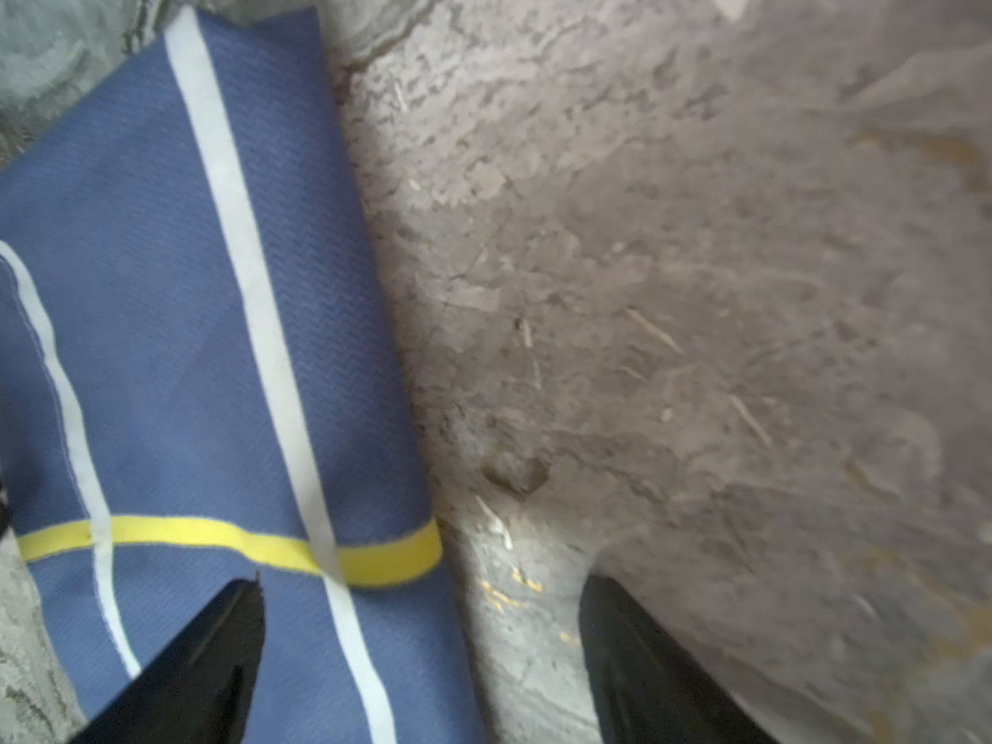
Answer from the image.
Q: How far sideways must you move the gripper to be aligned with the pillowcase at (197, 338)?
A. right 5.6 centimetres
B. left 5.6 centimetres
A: B
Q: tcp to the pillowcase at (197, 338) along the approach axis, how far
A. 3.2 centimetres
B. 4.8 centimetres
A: A
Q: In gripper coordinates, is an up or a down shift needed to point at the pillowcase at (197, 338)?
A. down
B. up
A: B
